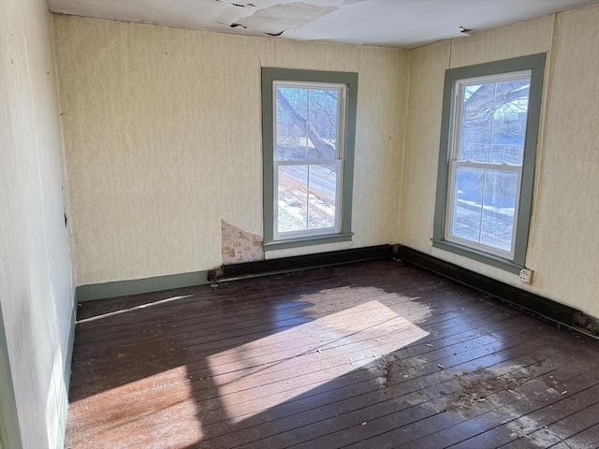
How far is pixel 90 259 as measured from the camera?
149 inches

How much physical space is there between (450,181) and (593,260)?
1.57 m

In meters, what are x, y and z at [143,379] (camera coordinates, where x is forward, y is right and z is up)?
(2.63, -0.96, -0.95)

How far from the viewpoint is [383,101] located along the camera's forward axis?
189 inches

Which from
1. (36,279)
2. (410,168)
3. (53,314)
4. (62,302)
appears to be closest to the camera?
(36,279)

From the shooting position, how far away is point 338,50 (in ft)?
14.6

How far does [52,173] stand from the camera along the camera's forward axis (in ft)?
9.04

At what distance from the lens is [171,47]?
3.74 m

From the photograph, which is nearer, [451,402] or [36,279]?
[36,279]

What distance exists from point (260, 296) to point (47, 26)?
2685mm

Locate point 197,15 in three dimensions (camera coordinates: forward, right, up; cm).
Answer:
(334, -80, 163)

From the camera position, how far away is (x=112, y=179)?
374 centimetres

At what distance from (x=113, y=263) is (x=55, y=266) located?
1467 mm

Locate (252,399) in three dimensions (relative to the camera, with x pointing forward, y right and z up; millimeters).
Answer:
(2459, -271, -1006)

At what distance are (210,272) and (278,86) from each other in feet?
6.46

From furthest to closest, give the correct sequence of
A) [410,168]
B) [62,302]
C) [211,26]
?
[410,168]
[211,26]
[62,302]

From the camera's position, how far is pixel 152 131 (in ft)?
12.5

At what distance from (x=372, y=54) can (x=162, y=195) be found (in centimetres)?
267

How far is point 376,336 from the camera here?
10.5 ft

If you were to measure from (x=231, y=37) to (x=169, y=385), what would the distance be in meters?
3.03

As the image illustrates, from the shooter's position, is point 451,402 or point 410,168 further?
point 410,168

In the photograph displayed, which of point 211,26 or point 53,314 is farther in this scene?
point 211,26

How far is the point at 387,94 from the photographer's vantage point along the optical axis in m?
4.82
